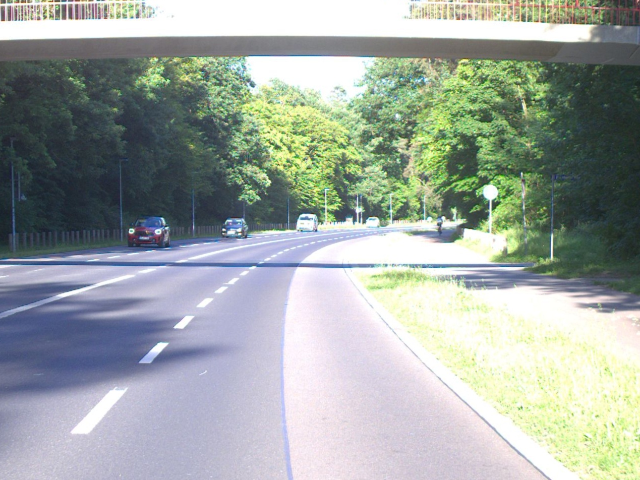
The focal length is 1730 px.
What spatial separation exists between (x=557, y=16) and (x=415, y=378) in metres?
29.5

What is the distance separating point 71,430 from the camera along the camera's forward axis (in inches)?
489

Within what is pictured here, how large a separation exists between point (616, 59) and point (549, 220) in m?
30.1

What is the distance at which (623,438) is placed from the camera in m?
11.7

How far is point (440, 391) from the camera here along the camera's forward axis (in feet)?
51.7

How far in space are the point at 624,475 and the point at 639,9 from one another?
34.1 meters

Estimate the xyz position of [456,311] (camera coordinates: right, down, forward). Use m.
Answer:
(2.16, 1.12, 27.55)

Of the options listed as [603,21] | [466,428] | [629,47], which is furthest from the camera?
[603,21]

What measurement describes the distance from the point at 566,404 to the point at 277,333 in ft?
30.8

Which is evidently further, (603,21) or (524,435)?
(603,21)

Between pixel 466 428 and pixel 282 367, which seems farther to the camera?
pixel 282 367

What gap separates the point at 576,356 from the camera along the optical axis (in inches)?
709

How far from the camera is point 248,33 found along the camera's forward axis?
127ft

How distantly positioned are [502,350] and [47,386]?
5.95 metres

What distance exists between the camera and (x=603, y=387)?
14.7 m

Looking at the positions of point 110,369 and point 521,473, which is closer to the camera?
point 521,473

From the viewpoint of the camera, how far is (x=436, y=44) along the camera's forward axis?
39829 mm

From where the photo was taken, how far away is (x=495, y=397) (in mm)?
15254

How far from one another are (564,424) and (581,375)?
2871 millimetres

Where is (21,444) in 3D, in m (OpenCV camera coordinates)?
(-2.00, 1.36, 11.56)

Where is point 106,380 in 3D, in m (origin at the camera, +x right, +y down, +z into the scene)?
(-2.01, 1.32, 16.21)

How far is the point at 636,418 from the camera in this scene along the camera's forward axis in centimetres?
1260

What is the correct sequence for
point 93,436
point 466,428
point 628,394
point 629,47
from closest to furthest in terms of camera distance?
point 93,436
point 466,428
point 628,394
point 629,47
